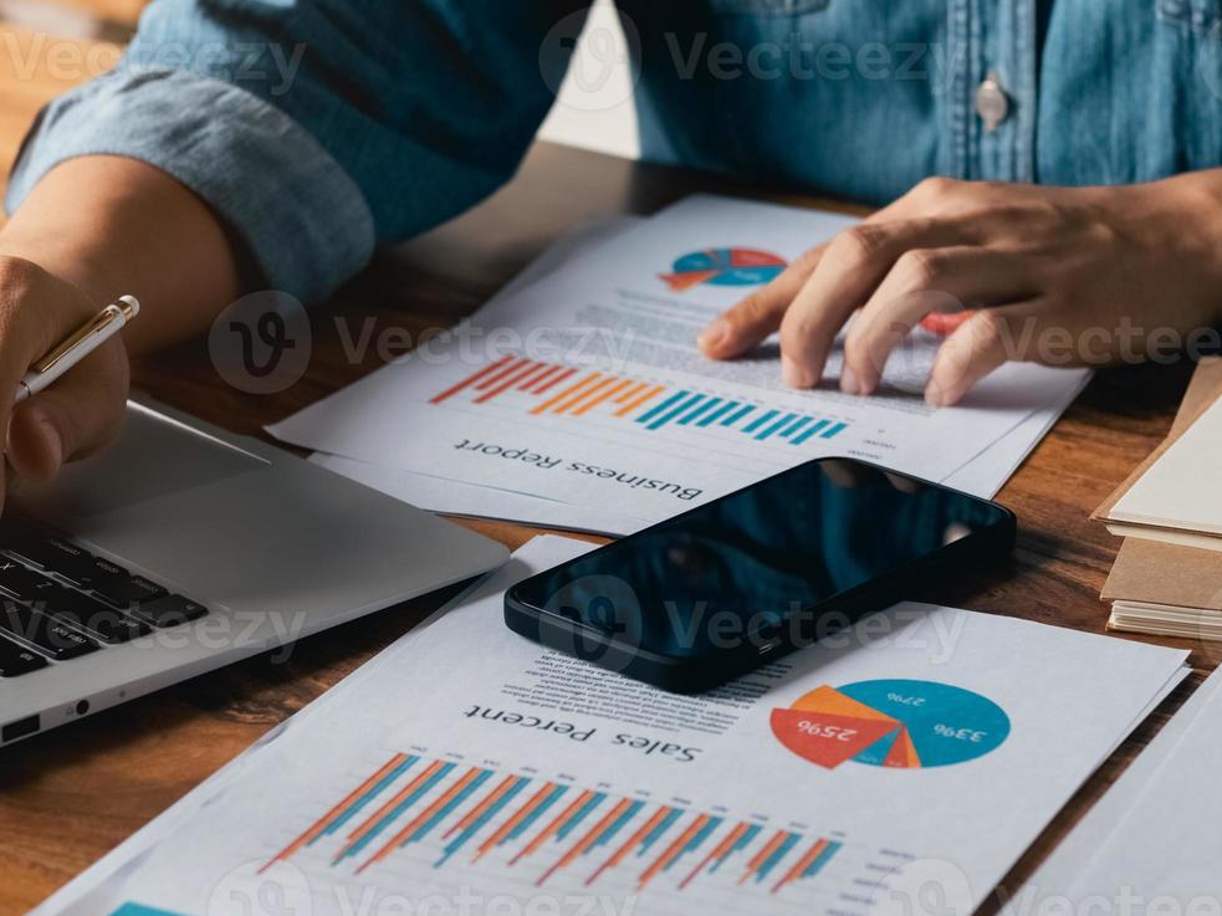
What's the physical length of the black smartphone? Use a full sentence.
Answer:
End to end, the black smartphone spans about 5.6 inches.
distance camera the black smartphone
Use a full sentence.
Answer:
By my estimate, the black smartphone is 30.8 inches from the camera.
How far into the scene is the white pen, counting from the camera? Use a full sentence.
Answer:
From the viewpoint of this photo, the white pen is 31.8 inches away.
Tell me the distance between the camera and the white paper document at (648, 394). Use a full sentence.
Answer:
Relative to the camera, the white paper document at (648, 394) sits at a depth of 36.4 inches.
